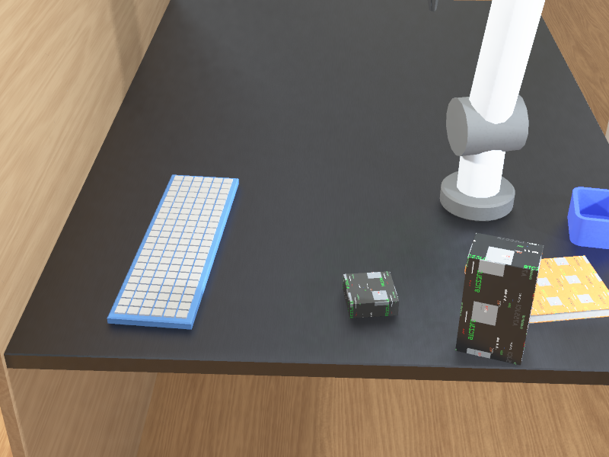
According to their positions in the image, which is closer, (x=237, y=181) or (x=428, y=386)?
(x=237, y=181)

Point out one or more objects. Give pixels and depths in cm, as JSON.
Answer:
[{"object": "box", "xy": [498, 298], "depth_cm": 123.7}]

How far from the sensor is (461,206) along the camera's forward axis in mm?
1596

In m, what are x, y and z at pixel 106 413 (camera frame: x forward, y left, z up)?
(1.925, 0.429, -0.400)

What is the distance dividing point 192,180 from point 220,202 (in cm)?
10.2

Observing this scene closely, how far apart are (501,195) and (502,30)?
0.34m

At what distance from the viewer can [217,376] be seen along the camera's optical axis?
2494mm

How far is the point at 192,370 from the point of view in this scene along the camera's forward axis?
130.7cm

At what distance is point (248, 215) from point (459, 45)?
3.138 feet

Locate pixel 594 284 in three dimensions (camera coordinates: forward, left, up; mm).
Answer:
(1423, -463, -89)

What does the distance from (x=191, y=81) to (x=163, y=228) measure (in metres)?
0.65

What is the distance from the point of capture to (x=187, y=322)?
1342 millimetres

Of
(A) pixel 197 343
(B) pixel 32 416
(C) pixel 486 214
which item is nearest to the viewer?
(A) pixel 197 343

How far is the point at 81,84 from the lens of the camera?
167.1 cm

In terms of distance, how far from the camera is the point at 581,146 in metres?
1.84

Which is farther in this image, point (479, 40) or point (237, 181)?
point (479, 40)

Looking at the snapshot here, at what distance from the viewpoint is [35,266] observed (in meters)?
1.43

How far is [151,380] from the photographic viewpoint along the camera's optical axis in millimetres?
2427
